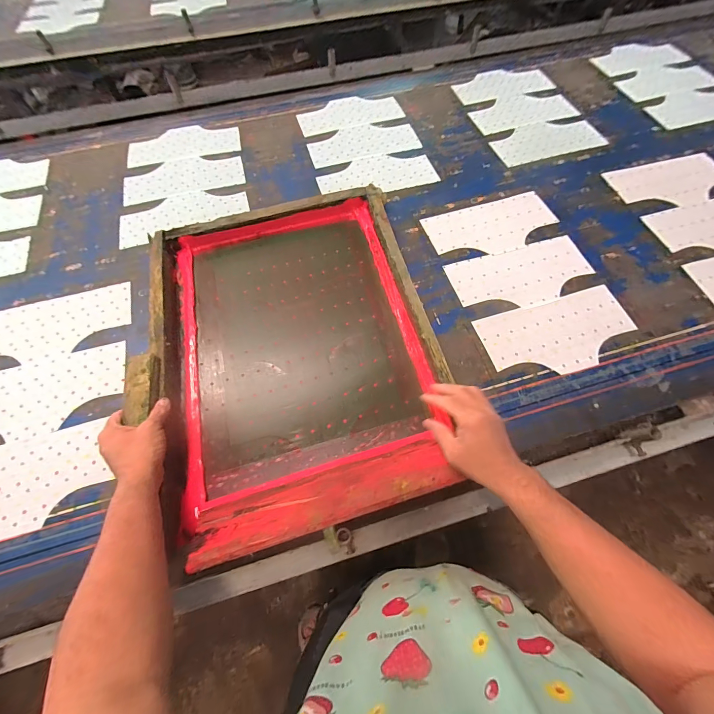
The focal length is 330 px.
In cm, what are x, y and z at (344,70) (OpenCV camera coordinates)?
(-4.2, -96.0, 109.3)

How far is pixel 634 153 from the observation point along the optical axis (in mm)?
902

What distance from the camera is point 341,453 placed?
1.831 ft

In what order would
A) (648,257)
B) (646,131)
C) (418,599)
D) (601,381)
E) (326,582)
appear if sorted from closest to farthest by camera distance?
(418,599) → (601,381) → (648,257) → (646,131) → (326,582)

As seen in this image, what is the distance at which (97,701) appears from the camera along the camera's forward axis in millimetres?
264

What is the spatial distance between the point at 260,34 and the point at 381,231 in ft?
4.69

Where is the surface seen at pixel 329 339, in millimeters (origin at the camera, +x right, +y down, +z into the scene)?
(-55, -35, 654)

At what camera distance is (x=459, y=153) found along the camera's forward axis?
902mm

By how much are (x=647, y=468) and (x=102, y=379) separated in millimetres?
1973

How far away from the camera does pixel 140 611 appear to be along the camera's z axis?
322 millimetres

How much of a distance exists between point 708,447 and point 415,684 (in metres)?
1.90

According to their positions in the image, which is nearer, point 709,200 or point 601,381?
point 601,381

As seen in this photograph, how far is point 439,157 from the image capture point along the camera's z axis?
89.6 centimetres

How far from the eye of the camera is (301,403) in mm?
597

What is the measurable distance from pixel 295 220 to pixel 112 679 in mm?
799

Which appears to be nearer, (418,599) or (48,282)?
(418,599)

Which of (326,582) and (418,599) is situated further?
(326,582)

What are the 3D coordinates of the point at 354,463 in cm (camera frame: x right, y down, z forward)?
(-0.4, 17.1, 52.4)

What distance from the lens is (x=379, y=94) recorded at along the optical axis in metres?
1.05

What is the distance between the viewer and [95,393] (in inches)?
24.19

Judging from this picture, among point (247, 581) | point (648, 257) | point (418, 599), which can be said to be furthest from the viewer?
point (648, 257)

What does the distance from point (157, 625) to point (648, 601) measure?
0.48 metres

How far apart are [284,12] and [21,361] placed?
1.77 metres
